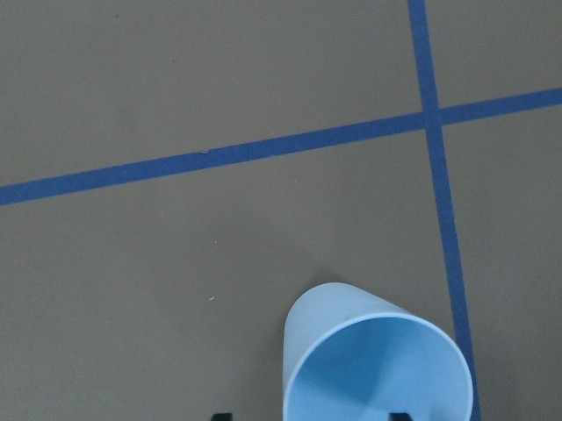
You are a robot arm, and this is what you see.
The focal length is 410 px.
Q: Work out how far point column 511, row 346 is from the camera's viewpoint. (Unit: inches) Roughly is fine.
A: 10 inches
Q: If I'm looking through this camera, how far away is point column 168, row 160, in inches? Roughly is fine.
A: 9 inches
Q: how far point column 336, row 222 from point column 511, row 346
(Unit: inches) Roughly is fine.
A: 6 inches
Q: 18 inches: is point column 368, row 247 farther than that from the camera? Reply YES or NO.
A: NO
